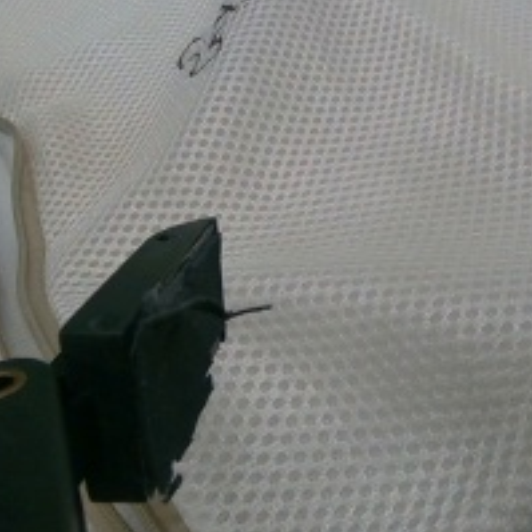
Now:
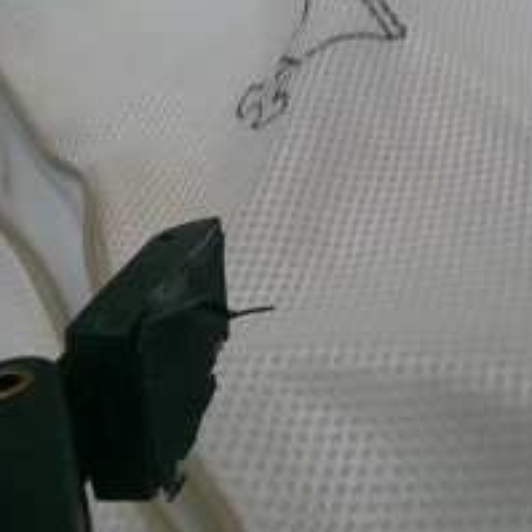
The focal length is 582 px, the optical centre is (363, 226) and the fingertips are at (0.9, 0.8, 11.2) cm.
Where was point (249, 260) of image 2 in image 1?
[177, 202]
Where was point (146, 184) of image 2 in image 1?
[81, 135]
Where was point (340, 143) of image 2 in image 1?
[275, 83]
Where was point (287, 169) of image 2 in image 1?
[218, 110]
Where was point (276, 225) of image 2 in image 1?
[206, 167]
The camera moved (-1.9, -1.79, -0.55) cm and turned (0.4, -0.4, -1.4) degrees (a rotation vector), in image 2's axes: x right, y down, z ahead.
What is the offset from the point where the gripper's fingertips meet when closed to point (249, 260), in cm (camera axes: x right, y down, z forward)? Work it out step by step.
Match in image 1: (177, 202)
Lens distortion: small
Without the rotation = (177, 202) rotated by (-0.4, 0.4, 1.4) degrees = (182, 202)
Shift in x = 182 − 249 = -67 px
Pixels from centre = 182 − 363 = -181 px
Depth = (focal length × move right − pixels from centre × move ahead) / shift = (582 × (-1.9) − (-181) × (-0.55)) / (-67) = (-1105.8 − 99.55) / (-67) = -1205.35 / (-67) = 18.0 cm
Right of the camera = (x − centre x) × depth / focal length = (249 − 363) × 18.0 / 582 = -3.5 cm
Down from the camera = (y − centre y) × depth / focal length = (260 − 226) × 18.0 / 582 = 1.1 cm
From the fingertips = (right, down, depth) − fingertips = (-3.5, 1.1, 18.0) − (0.9, 0.8, 11.2) = (-4.4, 0.3, 6.8) cm
Is that point where the fingertips would close? no
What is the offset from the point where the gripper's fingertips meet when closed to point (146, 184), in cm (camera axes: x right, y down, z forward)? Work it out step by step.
Match in image 1: (81, 135)
Lens distortion: small
Without the rotation = (81, 135) rotated by (-0.4, 0.4, 1.4) degrees = (89, 133)
Shift in x = 89 − 146 = -57 px
Pixels from centre = 89 − 363 = -274 px
Depth = (focal length × move right − pixels from centre × move ahead) / shift = (582 × (-1.9) − (-274) × (-0.55)) / (-57) = (-1105.8 − 150.7) / (-57) = -1256.5 / (-57) = 22.0 cm
Right of the camera = (x − centre x) × depth / focal length = (146 − 363) × 22.0 / 582 = -8.2 cm
Down from the camera = (y − centre y) × depth / focal length = (184 − 226) × 22.0 / 582 = -1.6 cm
From the fingertips = (right, down, depth) − fingertips = (-8.2, -1.6, 22.0) − (0.9, 0.8, 11.2) = (-9.1, -2.4, 10.8) cm
Is that point where the fingertips would close? no
